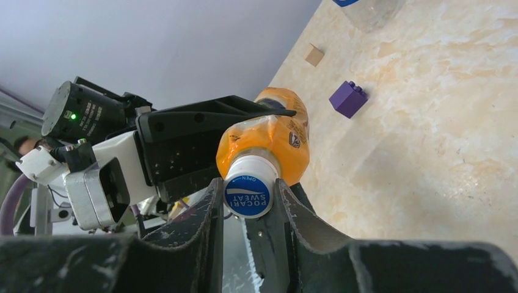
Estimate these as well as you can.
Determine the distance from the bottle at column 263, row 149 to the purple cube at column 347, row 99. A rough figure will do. approximately 10 inches
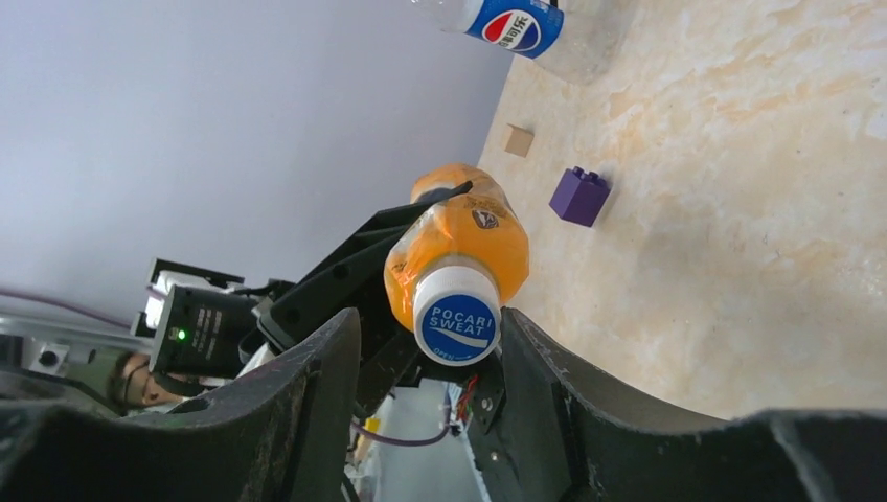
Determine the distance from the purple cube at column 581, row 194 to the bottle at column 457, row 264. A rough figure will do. approximately 10 inches
